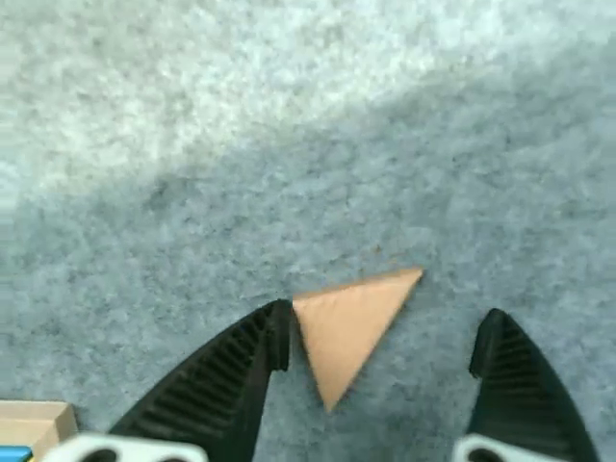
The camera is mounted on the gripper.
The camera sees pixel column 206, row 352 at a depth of 3.8 inches.
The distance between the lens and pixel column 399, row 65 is 4.0 inches.
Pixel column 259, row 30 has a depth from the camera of 4.0 inches.
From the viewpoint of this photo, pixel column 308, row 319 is 4.6 inches away.
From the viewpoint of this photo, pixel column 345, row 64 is 4.0 inches away.
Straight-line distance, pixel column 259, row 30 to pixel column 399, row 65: 1.3 inches.
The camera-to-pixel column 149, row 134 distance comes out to 4.4 inches.
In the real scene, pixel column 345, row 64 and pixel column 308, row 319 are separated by 2.5 inches, point to point.
